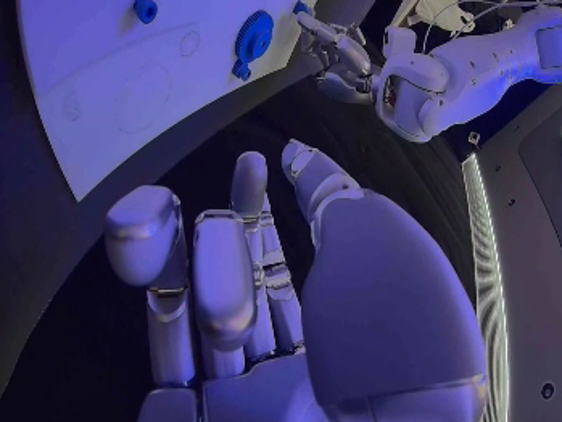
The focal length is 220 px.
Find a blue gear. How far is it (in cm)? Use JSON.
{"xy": [255, 34], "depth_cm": 22.1}
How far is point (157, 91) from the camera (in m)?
0.16
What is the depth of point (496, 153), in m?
1.95
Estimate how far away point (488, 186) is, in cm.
183.3
